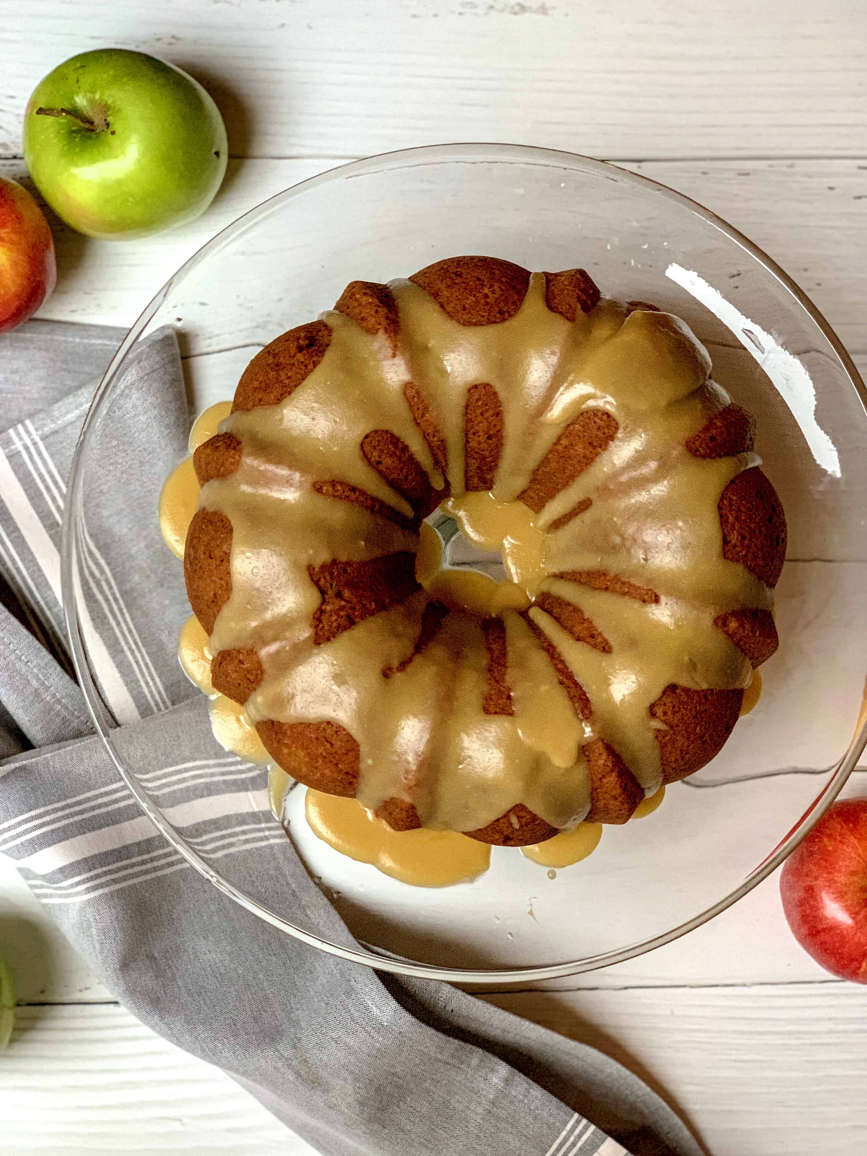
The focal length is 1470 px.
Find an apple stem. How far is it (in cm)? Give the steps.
Location: (74, 117)
Edge pixels: (38, 107), (106, 127)
Span in pixels = sqrt((106 - 38)^2 + (127 - 107)^2) = 71 px
Actual span: about 2.9 cm
Distance = focal length * actual span / span in pixels = 1470 * 2.9 / 71 = 60.0 cm
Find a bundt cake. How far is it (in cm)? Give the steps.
Location: (517, 479)
Edge pixels: (198, 451), (771, 650)
Span in pixels = sqrt((771 - 198)^2 + (650 - 451)^2) = 607 px
Actual span: about 22.8 cm
Distance = focal length * actual span / span in pixels = 1470 * 22.8 / 607 = 55.2 cm
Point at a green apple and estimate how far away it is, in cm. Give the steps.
Location: (124, 143)
Edge pixels: (27, 109), (221, 181)
Span in pixels = sqrt((221 - 27)^2 + (181 - 109)^2) = 207 px
Actual span: about 8.5 cm
Distance = focal length * actual span / span in pixels = 1470 * 8.5 / 207 = 60.4 cm
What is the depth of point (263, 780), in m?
0.636
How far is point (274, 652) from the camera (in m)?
0.544
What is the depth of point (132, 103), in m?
0.596
